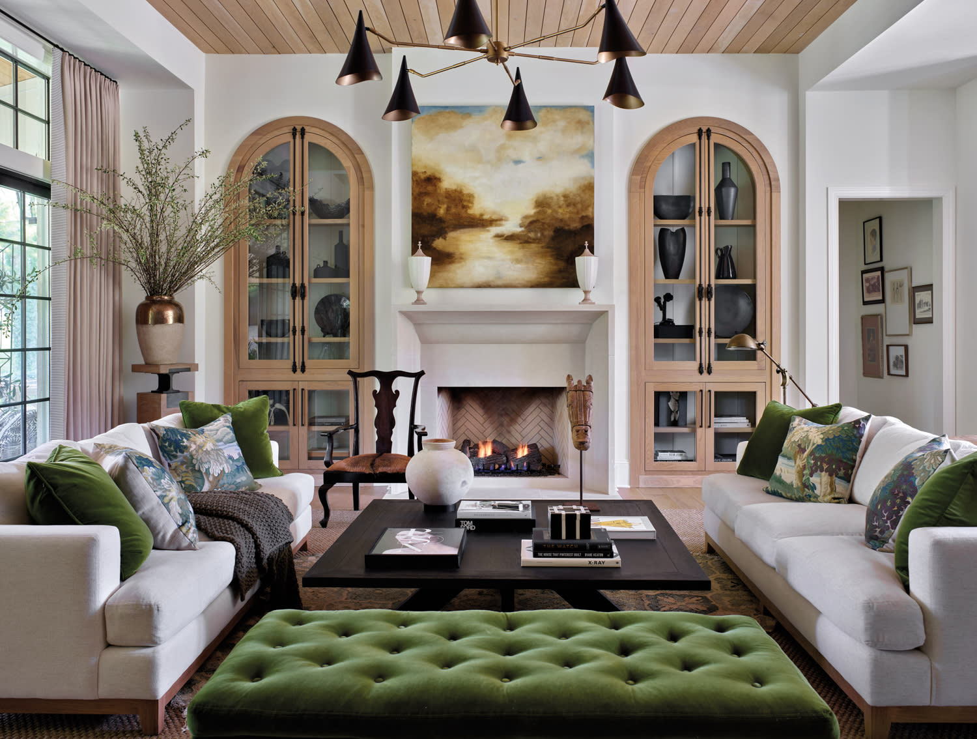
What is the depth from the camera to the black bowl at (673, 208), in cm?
531.2
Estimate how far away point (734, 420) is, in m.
5.375
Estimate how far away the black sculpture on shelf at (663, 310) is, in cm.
534.8
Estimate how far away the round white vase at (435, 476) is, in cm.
295.3
